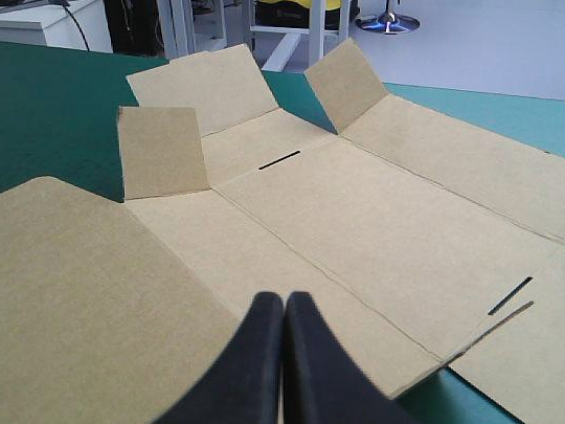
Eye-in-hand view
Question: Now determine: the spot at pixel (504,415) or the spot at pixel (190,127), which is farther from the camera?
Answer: The spot at pixel (190,127).

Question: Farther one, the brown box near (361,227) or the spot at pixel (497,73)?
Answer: The spot at pixel (497,73).

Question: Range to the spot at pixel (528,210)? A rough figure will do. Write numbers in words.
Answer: Fifty centimetres.

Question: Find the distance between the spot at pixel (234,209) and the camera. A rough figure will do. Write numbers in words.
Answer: Fifty centimetres.

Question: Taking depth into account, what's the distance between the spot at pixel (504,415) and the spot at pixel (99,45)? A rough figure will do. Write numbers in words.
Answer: One hundred sixty-two centimetres.

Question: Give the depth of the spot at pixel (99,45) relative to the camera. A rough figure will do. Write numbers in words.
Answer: One hundred sixty-three centimetres.

